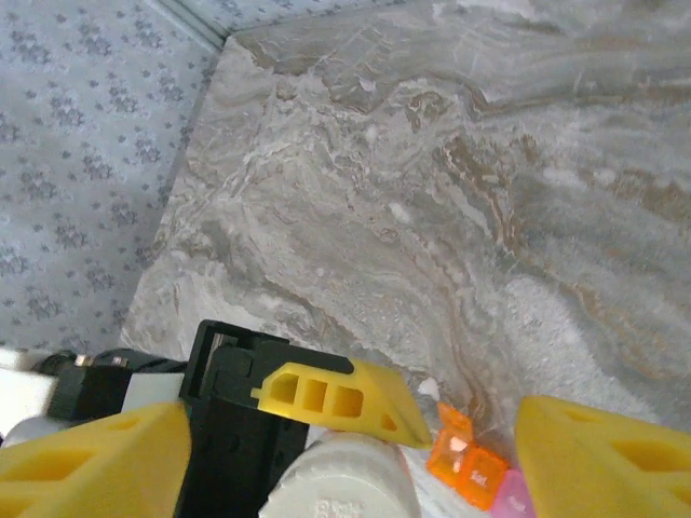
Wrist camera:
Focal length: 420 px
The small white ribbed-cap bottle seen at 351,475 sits 1.7 centimeters from the gripper's fingertips.
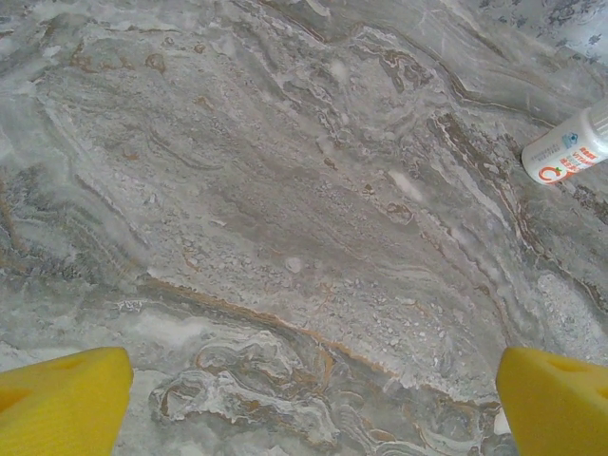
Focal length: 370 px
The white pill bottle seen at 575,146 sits 31.3 centimeters from the gripper's fingertips.
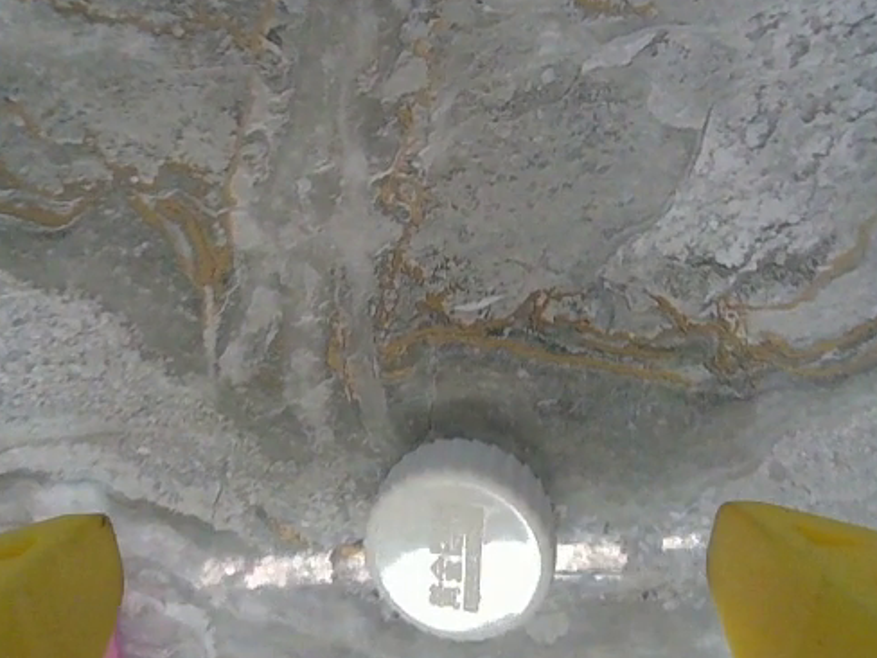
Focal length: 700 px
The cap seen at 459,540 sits 5.9 centimeters from the gripper's fingertips.
